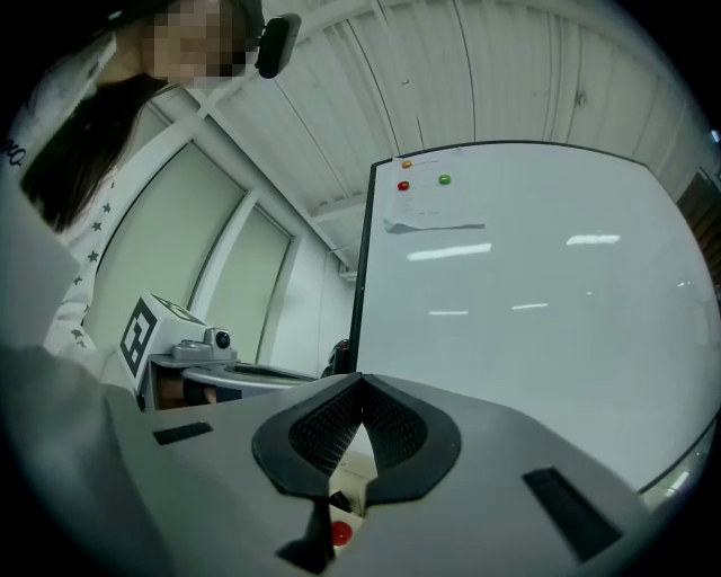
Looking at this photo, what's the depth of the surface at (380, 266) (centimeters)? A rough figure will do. 31 centimeters
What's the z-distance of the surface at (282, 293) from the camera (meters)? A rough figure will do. 1.82 meters
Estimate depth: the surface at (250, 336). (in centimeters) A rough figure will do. 163 centimeters
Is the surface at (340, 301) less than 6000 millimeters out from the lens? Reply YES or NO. YES
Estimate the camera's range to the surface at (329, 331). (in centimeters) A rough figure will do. 241 centimeters
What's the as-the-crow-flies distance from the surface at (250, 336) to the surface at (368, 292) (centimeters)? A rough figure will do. 188 centimeters
